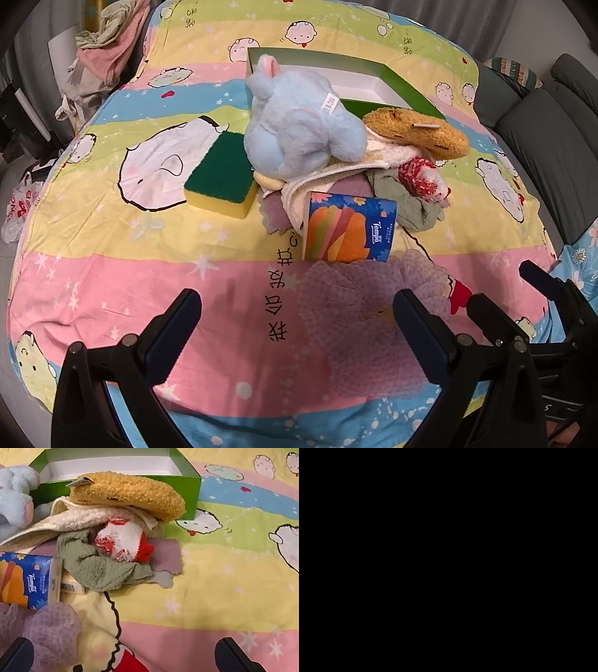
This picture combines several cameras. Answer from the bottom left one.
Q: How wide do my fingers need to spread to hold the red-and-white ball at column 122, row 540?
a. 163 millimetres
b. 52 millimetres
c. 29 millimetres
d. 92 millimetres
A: b
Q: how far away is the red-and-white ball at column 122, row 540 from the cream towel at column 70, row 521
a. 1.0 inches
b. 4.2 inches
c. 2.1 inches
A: c
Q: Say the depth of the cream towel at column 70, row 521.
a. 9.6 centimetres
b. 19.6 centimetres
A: b
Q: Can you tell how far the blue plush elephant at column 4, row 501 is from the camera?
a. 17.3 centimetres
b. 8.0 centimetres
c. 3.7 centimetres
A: a
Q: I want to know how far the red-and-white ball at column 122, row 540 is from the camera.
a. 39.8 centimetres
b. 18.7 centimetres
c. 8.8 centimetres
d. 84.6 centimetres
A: b
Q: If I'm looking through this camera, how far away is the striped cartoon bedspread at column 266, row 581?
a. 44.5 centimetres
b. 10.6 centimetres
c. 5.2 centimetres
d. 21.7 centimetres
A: d
